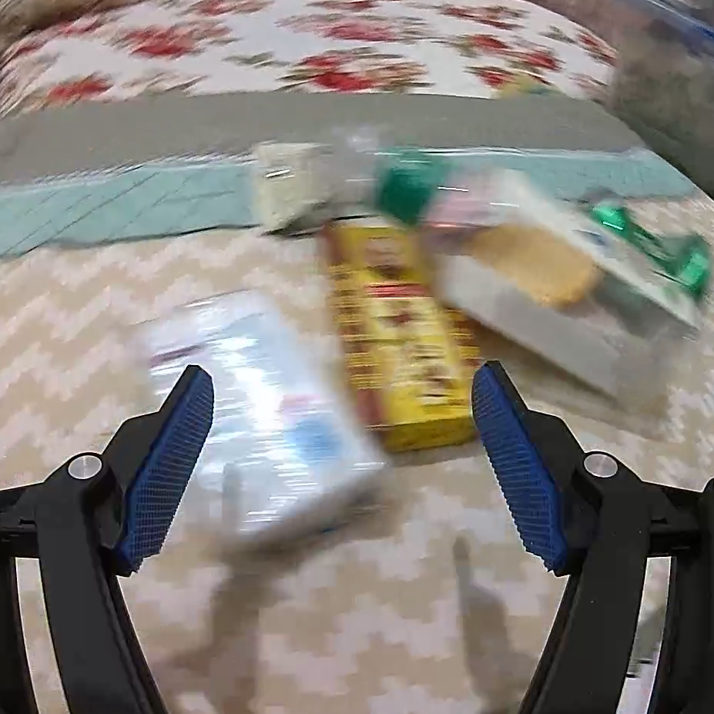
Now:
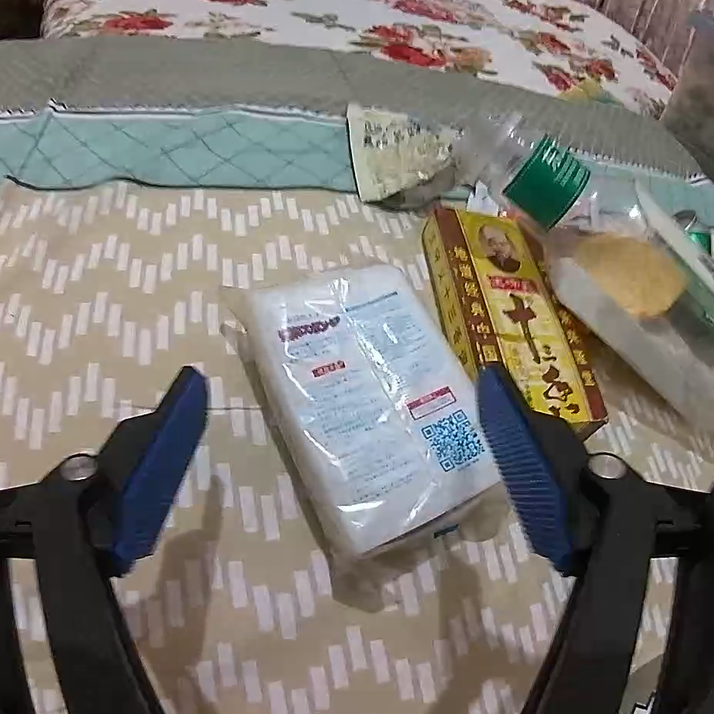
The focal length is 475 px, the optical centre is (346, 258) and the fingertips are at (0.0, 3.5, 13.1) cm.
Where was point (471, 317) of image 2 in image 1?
[347, 327]
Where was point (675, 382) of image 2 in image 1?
[600, 364]
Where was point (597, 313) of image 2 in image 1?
[497, 307]
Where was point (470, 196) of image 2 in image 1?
[366, 212]
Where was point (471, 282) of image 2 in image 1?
[349, 294]
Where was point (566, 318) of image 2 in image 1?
[455, 316]
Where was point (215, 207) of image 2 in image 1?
[127, 257]
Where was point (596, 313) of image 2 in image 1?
[496, 307]
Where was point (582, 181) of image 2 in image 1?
[444, 181]
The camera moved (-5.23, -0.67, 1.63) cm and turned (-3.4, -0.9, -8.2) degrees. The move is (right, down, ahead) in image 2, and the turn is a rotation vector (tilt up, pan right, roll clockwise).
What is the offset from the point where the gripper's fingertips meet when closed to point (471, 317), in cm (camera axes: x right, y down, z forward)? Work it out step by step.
In image 1: (347, 327)
Lens distortion: small
Corrected for the turn = (347, 327) rotated by (3.4, 0.9, 8.2) degrees = (347, 298)
Parallax in x = 347 - 471 = -124 px
Pixels from centre = 347 - 346 = 1 px
Depth = (focal length * move right - pixels from centre * move ahead) / parallax = (475 * (-5.23) - 1 * 1.63) / (-124) = (-2484.25 - 1.63) / (-124) = -2485.88 / (-124) = 20.0 cm
Right of the camera ≈ 5.4 cm
Down from the camera ≈ 2.6 cm
Offset = (right, down, depth) - fingertips = (5.4, 2.6, 20.0) - (0.0, 3.5, 13.1) = (5.4, -0.9, 6.9) cm
If I closed now, would that point be between the fingertips? no
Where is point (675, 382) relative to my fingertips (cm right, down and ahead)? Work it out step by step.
In image 1: (600, 364)
Lens distortion: too large to triangulate
Depth by eye ≈ 21.9 cm
Right of the camera ≈ 19.0 cm
Down from the camera ≈ 7.1 cm
Offset = (right, down, depth) - fingertips = (19.0, 7.1, 21.9) - (0.0, 3.5, 13.1) = (19.0, 3.6, 8.8) cm
If I closed now, would that point be between the fingertips? no
